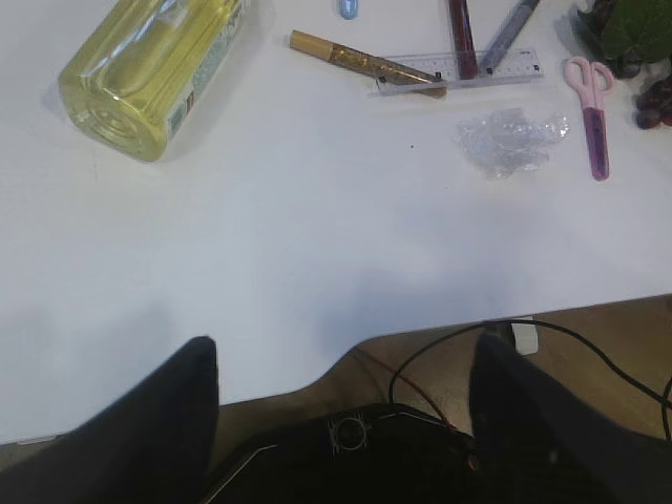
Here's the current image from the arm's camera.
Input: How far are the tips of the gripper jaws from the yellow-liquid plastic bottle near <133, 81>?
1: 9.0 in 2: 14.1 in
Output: 1: 9.0 in
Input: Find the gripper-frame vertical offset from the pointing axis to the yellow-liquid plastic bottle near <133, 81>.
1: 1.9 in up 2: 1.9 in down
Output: 1: 1.9 in up
